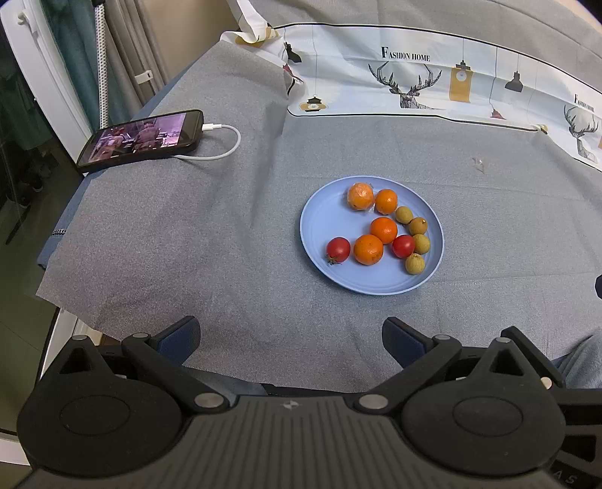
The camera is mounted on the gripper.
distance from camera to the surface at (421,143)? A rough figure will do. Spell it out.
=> twenty inches
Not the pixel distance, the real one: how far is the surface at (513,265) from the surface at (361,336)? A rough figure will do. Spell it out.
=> eleven inches
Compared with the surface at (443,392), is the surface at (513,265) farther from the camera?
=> yes
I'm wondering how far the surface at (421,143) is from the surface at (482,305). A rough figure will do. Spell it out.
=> fourteen inches
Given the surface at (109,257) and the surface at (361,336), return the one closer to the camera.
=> the surface at (109,257)
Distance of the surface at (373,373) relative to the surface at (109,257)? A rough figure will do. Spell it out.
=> twelve inches
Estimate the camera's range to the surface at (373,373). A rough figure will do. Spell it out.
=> eleven inches
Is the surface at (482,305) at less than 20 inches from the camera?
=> yes
